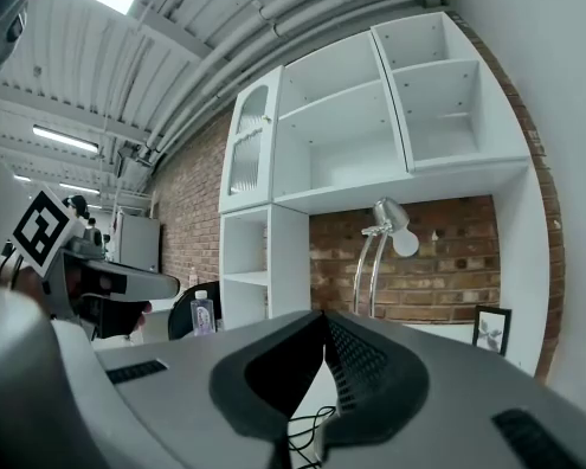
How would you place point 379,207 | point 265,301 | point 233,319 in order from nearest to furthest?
point 379,207, point 233,319, point 265,301

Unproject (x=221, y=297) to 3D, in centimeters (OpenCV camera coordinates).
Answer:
(-28.9, 25.2, 69.9)

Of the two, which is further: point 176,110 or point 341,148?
point 176,110

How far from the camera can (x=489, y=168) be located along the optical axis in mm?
220

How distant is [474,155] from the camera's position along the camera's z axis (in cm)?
22.4

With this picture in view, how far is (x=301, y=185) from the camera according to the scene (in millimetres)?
703

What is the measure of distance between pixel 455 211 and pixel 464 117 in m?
0.353

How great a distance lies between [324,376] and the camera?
410mm

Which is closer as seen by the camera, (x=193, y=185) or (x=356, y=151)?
(x=356, y=151)

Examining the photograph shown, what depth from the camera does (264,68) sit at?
3.879ft

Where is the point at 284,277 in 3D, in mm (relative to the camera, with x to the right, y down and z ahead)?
(-29, 144, 594)

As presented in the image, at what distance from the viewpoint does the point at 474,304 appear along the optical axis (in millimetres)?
402

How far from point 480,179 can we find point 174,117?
273.0 centimetres

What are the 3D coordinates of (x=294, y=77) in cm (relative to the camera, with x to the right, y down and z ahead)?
(-2.4, -71.7, 66.2)

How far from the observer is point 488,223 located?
0.388m

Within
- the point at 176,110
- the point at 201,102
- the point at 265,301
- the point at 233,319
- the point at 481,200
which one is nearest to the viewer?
the point at 481,200

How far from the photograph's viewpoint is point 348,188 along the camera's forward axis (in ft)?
1.381

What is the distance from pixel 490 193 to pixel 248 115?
990 mm

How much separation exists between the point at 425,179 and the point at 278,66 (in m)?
0.793

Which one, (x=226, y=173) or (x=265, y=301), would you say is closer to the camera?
(x=226, y=173)

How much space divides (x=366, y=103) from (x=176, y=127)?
2.281 meters

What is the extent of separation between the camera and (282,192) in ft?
1.996

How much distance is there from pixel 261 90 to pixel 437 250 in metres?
0.988
